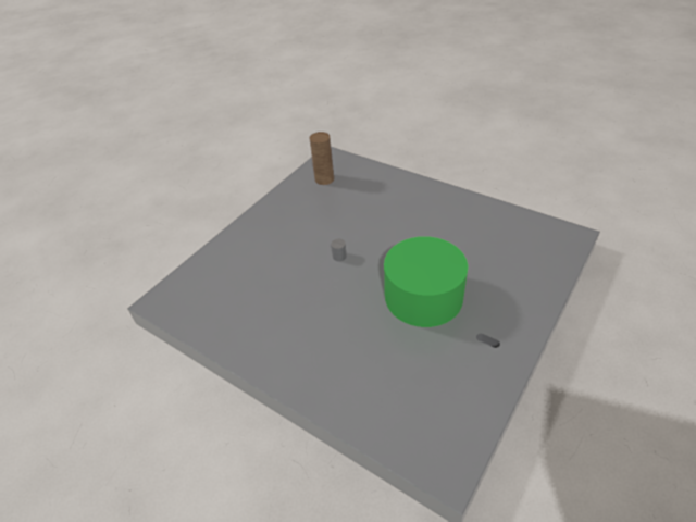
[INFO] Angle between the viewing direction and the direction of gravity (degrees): 46
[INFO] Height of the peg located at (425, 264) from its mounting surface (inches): 0.9
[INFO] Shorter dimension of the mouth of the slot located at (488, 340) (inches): 0.2
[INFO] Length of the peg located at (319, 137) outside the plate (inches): 1.3
